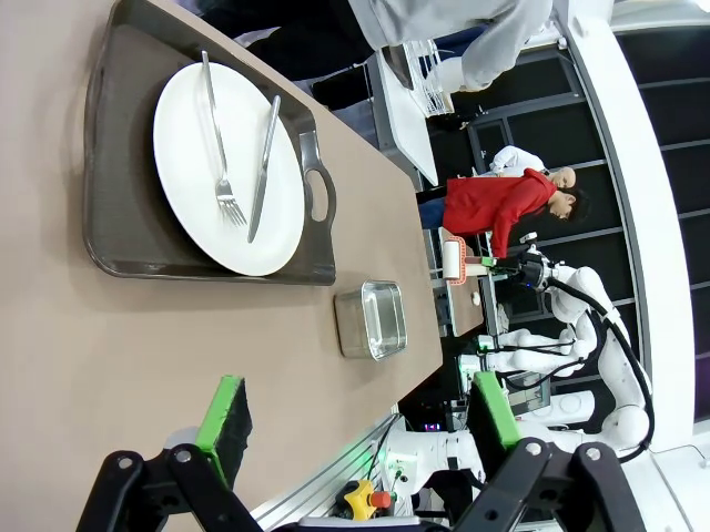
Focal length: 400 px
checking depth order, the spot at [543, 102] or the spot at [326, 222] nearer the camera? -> Of the spot at [543, 102] and the spot at [326, 222], the shallower in depth is the spot at [326, 222].
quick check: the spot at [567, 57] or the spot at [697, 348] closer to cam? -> The nearer to the camera, of the spot at [567, 57] and the spot at [697, 348], is the spot at [697, 348].
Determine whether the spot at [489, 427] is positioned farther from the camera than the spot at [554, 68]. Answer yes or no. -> No.
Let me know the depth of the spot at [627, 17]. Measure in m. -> From the viewpoint of this photo, the spot at [627, 17] is 3.50 meters away.
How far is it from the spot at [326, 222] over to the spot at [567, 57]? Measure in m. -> Taking depth into account, the spot at [326, 222] and the spot at [567, 57] are 5.43 meters apart.
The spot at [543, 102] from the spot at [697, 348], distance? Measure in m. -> The actual distance between the spot at [543, 102] and the spot at [697, 348] is close to 3.60 meters.
